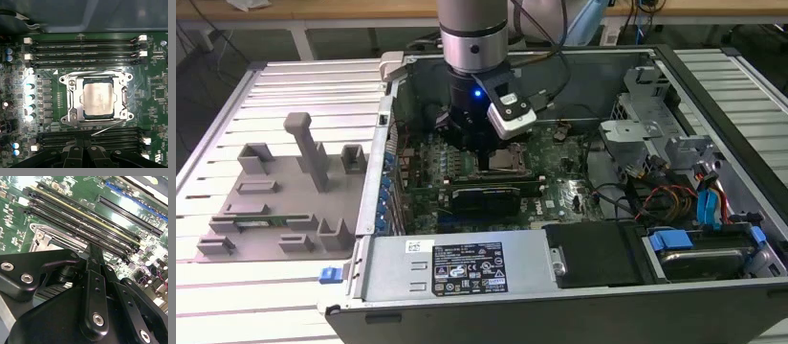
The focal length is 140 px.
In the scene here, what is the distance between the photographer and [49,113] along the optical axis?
0.596 feet

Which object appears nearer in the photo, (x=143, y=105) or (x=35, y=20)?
(x=35, y=20)

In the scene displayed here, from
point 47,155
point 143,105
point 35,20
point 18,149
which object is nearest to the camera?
point 47,155

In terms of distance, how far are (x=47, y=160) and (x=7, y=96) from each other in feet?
0.400

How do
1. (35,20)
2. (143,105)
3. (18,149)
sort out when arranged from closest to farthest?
(35,20), (18,149), (143,105)

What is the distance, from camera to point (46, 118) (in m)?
0.181

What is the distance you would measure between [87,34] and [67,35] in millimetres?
27

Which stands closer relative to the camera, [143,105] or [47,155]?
[47,155]

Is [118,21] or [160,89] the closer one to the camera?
[118,21]

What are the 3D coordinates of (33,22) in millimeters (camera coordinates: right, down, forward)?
(-60, -73, 159)

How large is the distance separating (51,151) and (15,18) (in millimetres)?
137

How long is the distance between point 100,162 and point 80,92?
106 millimetres

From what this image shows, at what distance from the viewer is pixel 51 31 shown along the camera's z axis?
18.6 centimetres

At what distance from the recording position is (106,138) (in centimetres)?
19.7

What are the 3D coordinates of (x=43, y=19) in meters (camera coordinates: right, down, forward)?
(-0.046, -0.074, 0.156)

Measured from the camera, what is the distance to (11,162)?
0.183 metres

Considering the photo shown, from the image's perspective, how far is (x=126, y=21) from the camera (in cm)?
16.9

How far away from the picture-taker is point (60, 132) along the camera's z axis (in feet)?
0.620

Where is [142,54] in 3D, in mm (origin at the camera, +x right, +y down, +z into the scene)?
(76, -39, 186)

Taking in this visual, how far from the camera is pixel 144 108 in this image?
0.207 m

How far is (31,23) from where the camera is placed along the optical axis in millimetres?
162

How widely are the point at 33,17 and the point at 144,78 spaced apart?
167mm

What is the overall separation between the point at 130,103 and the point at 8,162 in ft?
0.626
